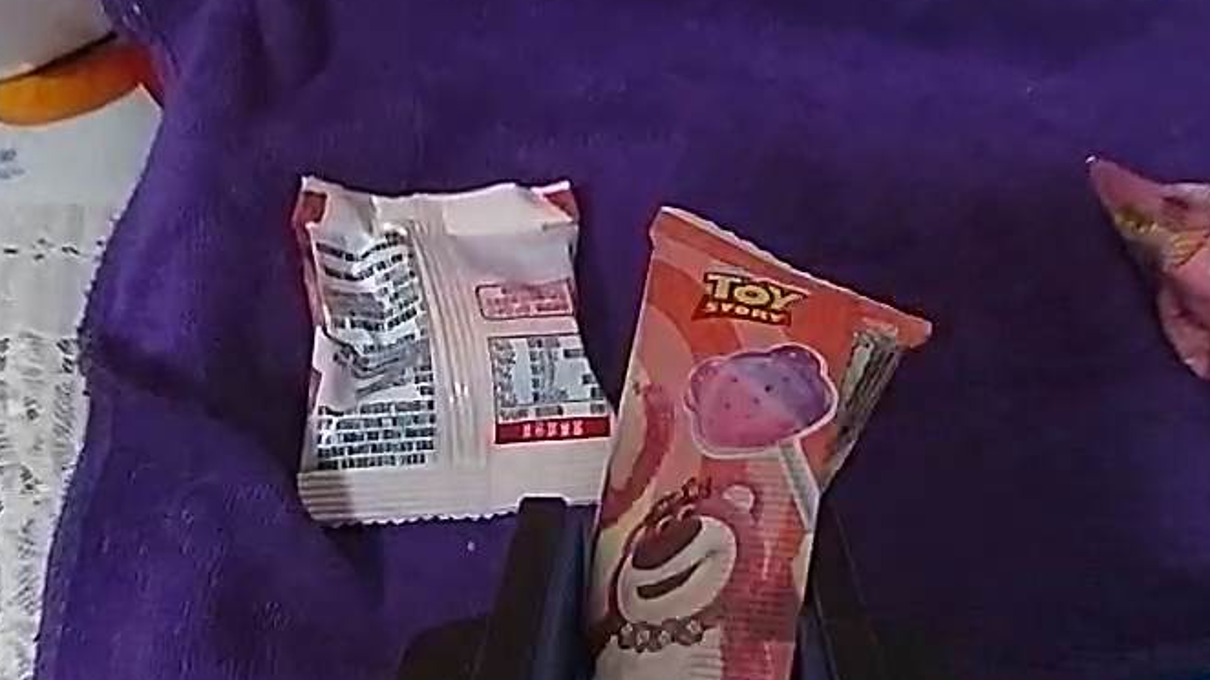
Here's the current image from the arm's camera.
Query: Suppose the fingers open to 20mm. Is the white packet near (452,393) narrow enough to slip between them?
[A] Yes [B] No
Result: [B]
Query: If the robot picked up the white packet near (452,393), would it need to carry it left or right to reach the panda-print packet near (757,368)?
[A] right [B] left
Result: [A]
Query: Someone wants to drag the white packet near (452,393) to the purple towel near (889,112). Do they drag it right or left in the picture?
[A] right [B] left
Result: [A]
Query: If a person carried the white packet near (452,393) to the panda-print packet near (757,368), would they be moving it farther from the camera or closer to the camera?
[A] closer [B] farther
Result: [A]
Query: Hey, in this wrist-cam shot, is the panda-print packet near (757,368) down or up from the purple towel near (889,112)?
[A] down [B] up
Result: [A]
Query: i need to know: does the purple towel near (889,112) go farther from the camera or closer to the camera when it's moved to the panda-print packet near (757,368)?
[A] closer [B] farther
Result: [A]
